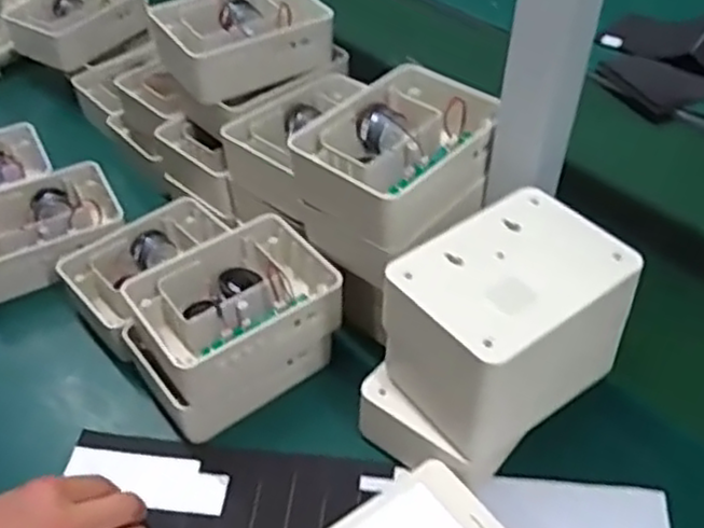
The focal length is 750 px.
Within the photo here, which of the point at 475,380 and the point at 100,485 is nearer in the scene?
the point at 475,380

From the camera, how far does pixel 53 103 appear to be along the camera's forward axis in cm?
98.3

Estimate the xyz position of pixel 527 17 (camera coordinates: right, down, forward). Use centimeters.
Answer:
(10.9, -15.3, 46.3)

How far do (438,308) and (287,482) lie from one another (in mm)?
194

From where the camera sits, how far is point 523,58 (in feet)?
1.57

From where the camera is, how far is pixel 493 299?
0.45 meters

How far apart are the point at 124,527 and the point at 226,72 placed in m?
0.38

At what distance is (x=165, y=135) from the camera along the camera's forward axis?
2.324 ft

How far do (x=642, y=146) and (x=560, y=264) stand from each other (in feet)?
1.85

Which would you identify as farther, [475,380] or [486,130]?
[486,130]

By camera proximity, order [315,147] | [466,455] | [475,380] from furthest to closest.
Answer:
[315,147]
[466,455]
[475,380]

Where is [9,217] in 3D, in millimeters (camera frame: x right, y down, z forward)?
(-334, -46, 726)

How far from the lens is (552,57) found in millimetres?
470

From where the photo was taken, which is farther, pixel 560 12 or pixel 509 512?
pixel 509 512

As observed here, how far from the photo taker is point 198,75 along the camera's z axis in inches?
24.93

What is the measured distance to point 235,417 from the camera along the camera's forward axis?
1.936 ft

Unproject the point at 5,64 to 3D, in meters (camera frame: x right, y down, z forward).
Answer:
(-0.450, -0.260, 0.968)

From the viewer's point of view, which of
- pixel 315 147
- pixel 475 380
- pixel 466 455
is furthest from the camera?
pixel 315 147

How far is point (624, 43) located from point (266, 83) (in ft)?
1.87

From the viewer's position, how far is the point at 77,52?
881 millimetres

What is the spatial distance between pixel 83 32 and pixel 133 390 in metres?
0.47

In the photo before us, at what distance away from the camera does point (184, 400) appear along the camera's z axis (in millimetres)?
541
